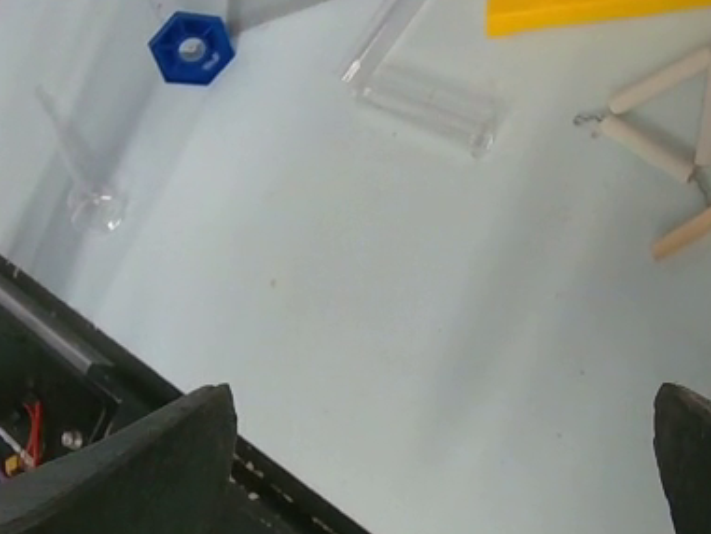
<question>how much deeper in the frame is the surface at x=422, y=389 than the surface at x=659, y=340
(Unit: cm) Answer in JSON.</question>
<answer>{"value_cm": 6.5}</answer>
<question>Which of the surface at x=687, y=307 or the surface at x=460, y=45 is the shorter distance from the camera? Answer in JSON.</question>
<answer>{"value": "surface at x=687, y=307"}</answer>
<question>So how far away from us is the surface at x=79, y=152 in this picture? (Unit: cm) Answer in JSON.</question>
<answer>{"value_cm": 60.6}</answer>
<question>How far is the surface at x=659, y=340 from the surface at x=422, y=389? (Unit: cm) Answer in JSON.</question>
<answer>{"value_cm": 13.1}</answer>
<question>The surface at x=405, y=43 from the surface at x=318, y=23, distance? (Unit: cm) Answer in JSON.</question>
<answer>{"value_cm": 7.4}</answer>
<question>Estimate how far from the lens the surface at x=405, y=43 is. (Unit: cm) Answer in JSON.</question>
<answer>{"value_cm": 45.6}</answer>
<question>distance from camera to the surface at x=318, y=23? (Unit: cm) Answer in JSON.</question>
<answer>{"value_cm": 49.9}</answer>
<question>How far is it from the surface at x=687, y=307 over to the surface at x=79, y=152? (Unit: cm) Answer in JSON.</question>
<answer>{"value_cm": 47.4}</answer>
